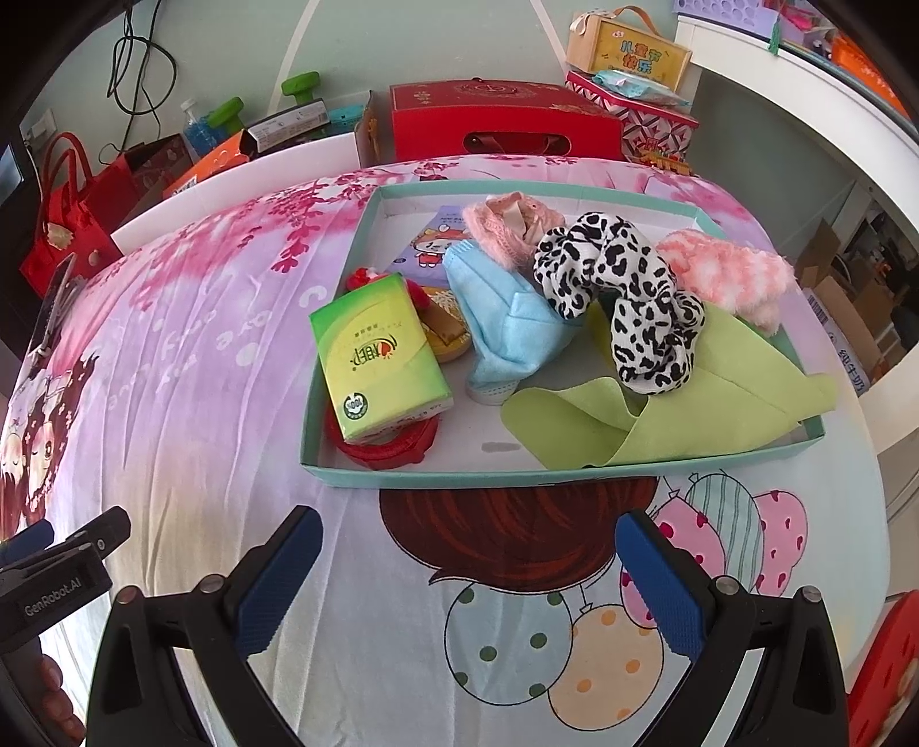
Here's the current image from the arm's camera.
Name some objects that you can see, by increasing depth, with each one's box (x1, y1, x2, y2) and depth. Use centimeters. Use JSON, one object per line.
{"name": "black spotted scrunchie", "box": [534, 212, 705, 395], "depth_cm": 11.1}
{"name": "pink fluffy scrunchie", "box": [656, 229, 796, 336], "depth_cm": 12.8}
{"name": "green felt cloth", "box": [501, 304, 836, 470], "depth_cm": 13.1}
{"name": "green tissue pack", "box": [310, 275, 453, 444], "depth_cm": 14.0}
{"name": "light blue cloth", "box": [443, 240, 583, 391], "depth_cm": 14.4}
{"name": "pink fluffy scrunchie", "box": [463, 191, 565, 271], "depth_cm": 16.4}
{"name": "shallow teal box", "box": [300, 180, 825, 489], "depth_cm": 26.4}
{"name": "red gift box", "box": [391, 79, 623, 161], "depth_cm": 34.6}

